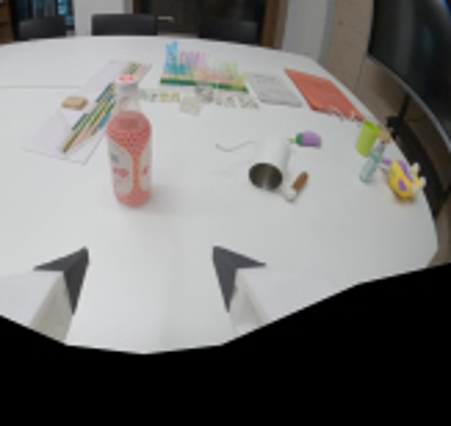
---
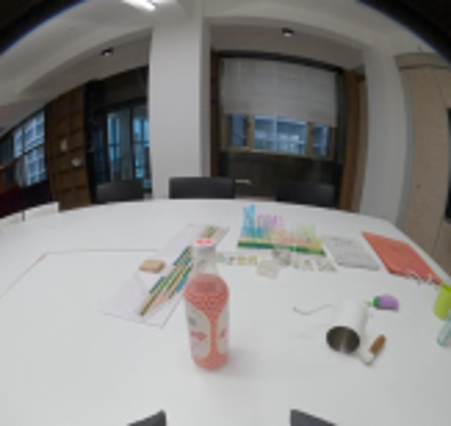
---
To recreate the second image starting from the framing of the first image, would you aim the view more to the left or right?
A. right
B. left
B.
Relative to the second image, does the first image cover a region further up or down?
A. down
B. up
A.
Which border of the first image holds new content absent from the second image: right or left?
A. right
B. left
A.
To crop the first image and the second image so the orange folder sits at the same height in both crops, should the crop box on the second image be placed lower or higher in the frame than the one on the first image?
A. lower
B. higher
A.
